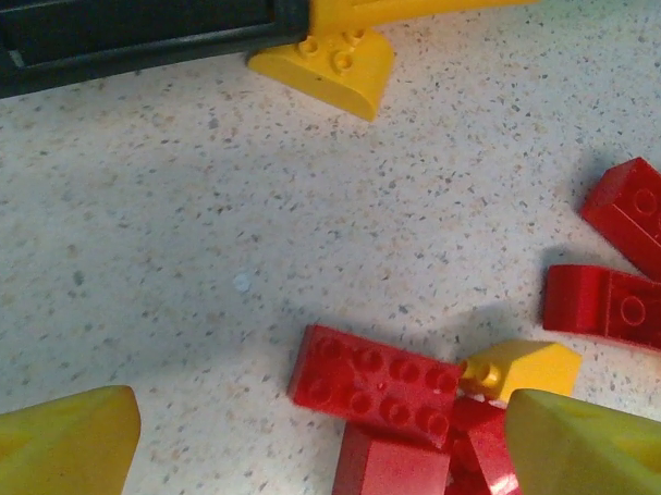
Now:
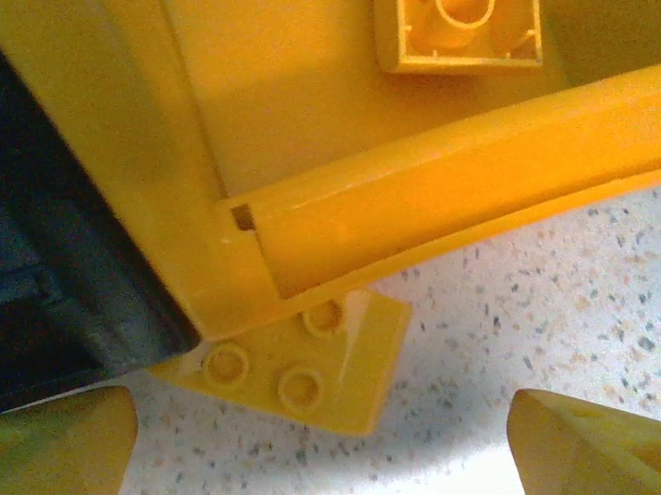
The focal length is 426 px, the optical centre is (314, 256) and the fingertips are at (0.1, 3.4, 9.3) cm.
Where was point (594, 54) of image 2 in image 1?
out of view
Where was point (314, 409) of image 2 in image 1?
[348, 70]
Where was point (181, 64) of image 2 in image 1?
out of view
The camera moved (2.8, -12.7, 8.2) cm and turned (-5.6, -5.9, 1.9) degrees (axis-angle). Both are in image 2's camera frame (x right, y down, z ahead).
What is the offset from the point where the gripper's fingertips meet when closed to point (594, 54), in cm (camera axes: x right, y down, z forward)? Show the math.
In image 1: out of view, so can't triangulate
Depth by eye ≈ 10.5 cm
Right of the camera = (x − centre x) × depth ÷ focal length = (594 − 314) × 10.5 ÷ 426 = 6.9 cm
Down from the camera = (y − centre y) × depth ÷ focal length = (54 − 256) × 10.5 ÷ 426 = -5.0 cm
Offset = (right, down, depth) − fingertips = (6.9, -5.0, 10.5) − (0.1, 3.4, 9.3) = (6.8, -8.4, 1.2) cm
Is that point where the fingertips would close? no
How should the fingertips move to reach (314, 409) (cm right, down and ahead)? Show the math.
In image 1: (348, 70)
Lens distortion: small
Without the rotation = (348, 70) rotated by (5.6, 5.9, -1.9) degrees = (388, 13)
Parallax in y = 13 − 409 = -396 px
Pixels from centre = 13 − 256 = -243 px
Depth = (focal length × move down − pixels from centre × move ahead) ÷ parallax = (426 × (-12.7) − (-243) × 8.2) ÷ (-396) = (-5410.2 − (-1992.6)) ÷ (-396) = -3417.6 ÷ (-396) = 8.6 cm
Right of the camera = (x − centre x) × depth ÷ focal length = (314 − 314) × 8.6 ÷ 426 = 0.0 cm
Down from the camera = (y − centre y) × depth ÷ focal length = (409 − 256) × 8.6 ÷ 426 = 3.1 cm
Offset = (right, down, depth) − fingertips = (0.0, 3.1, 8.6) − (0.1, 3.4, 9.3) = (-0.1, -0.3, -0.7) cm
Is that point where the fingertips would close? yes
